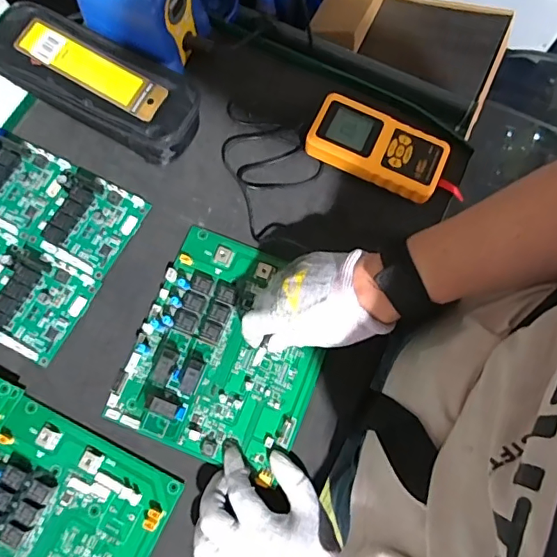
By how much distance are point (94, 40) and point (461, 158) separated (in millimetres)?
408

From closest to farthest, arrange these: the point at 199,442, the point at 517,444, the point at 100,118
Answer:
the point at 517,444 → the point at 199,442 → the point at 100,118

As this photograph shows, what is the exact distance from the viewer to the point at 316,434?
1.534 ft

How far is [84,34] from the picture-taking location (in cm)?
52.2

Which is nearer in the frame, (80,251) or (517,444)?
(517,444)

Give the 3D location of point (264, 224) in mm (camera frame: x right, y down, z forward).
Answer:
(-14, -58, 522)

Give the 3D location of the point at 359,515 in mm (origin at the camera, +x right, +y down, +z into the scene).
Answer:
(62, 178, 384)

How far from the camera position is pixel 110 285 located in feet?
1.643

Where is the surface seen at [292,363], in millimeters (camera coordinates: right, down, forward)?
(14, 80, 480)

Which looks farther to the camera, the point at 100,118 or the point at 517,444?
the point at 100,118

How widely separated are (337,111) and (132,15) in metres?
0.226

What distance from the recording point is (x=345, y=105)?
52.1 centimetres

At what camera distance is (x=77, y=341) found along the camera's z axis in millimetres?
485

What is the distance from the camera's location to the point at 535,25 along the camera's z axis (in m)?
1.099

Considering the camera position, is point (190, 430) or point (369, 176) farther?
point (369, 176)

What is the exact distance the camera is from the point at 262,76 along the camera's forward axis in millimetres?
562

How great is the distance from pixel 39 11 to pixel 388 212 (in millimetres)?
424

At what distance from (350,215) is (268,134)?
12.8cm

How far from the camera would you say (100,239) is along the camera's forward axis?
1.677 feet

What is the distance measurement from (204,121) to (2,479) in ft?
1.289

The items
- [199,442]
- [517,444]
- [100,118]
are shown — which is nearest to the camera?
[517,444]

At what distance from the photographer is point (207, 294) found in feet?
1.600

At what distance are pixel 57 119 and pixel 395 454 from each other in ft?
1.564
